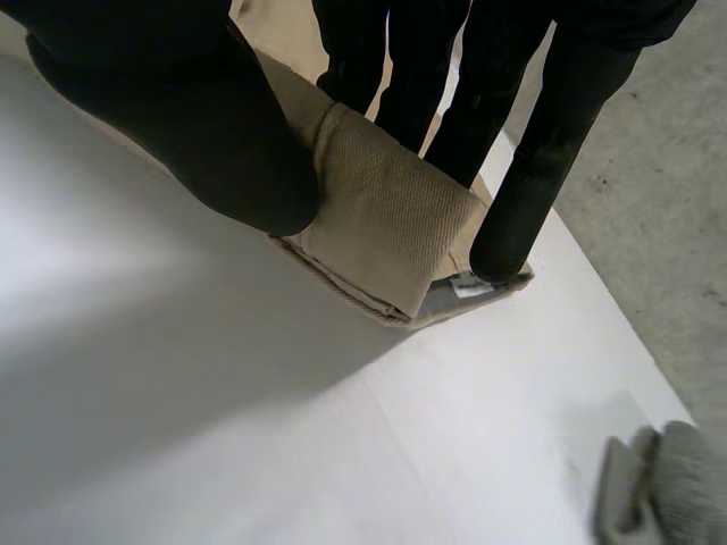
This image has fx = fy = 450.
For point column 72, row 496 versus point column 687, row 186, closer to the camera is point column 72, row 496.
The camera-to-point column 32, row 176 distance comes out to 8 inches.
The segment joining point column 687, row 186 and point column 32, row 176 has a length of 27 inches.
